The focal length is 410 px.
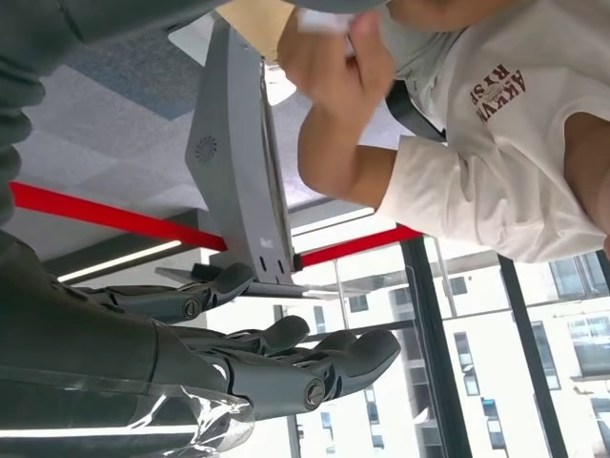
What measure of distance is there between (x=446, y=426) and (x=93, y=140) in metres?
2.514

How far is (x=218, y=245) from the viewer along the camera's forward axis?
3.797ft

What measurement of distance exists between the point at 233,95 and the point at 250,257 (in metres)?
0.549

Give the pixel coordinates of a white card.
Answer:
[327,19]

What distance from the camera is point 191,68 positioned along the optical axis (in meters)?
1.612

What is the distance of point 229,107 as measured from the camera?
1271 mm

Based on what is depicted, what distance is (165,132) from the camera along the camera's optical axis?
198.8 cm

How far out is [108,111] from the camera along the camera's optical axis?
1759 millimetres

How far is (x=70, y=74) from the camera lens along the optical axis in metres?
1.520

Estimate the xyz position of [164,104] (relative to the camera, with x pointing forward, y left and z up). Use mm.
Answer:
(1791, 622, 549)

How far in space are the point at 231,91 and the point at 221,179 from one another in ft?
1.018

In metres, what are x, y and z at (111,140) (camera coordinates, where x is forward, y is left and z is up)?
(1.975, 0.953, 0.433)

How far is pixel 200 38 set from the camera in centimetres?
143.4

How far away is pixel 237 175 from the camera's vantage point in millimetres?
1199

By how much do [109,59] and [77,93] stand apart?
0.813 feet

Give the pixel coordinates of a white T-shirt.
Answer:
[496,181]
